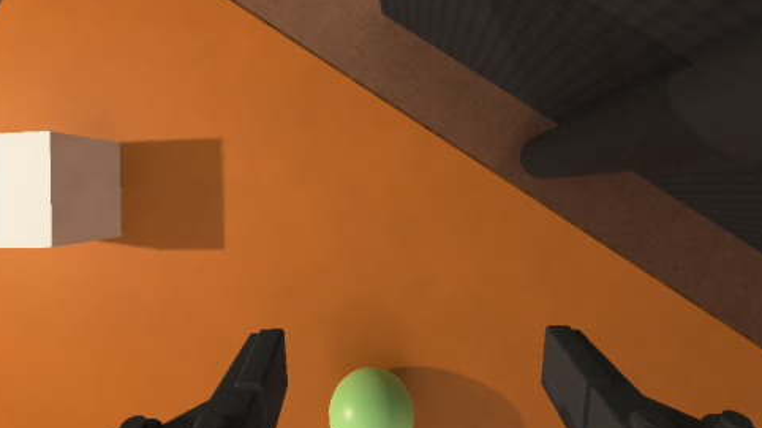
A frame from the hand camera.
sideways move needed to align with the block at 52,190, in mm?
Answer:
Left: 157 mm
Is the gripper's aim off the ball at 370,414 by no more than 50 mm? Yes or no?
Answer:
No
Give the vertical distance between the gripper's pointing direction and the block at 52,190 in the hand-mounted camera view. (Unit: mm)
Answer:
Up: 27 mm
